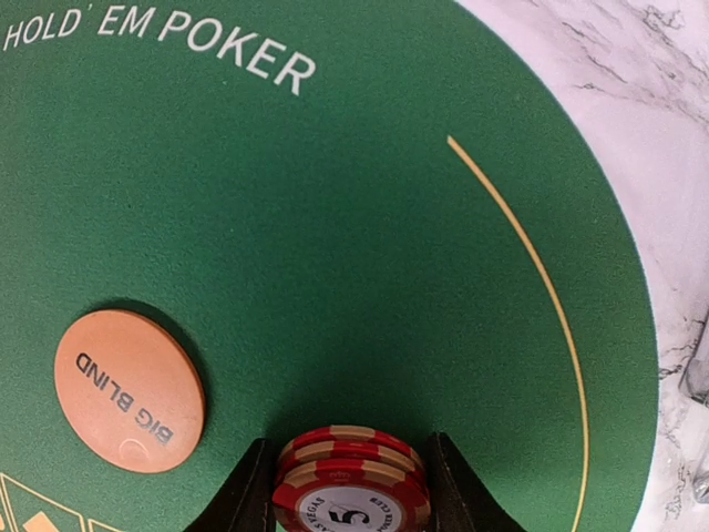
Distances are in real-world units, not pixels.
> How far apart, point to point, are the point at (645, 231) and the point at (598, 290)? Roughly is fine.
31mm
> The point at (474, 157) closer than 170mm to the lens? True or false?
true
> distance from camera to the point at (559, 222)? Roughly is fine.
94mm
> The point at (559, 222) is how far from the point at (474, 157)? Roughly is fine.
31mm
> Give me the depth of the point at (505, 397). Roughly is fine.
96mm
